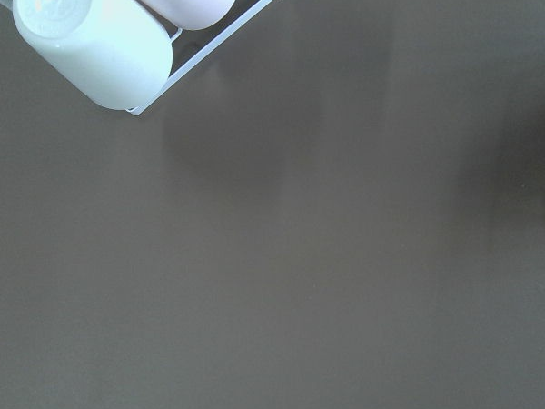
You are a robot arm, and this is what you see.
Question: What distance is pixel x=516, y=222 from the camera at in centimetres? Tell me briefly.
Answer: 36.8 cm.

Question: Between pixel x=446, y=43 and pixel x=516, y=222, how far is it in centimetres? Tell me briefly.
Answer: Somewhere around 17.0 cm.

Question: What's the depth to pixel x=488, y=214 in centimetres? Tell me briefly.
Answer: Its depth is about 36.9 cm.

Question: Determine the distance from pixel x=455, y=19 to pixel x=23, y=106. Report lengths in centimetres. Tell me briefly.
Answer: Just about 40.5 cm.

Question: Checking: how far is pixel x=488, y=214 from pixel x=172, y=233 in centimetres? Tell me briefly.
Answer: The distance is about 28.3 cm.

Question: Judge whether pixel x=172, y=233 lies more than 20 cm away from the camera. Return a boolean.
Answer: true

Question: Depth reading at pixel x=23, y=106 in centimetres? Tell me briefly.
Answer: Close to 40.1 cm.

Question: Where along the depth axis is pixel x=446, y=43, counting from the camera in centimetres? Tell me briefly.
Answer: It's about 37.5 cm away.

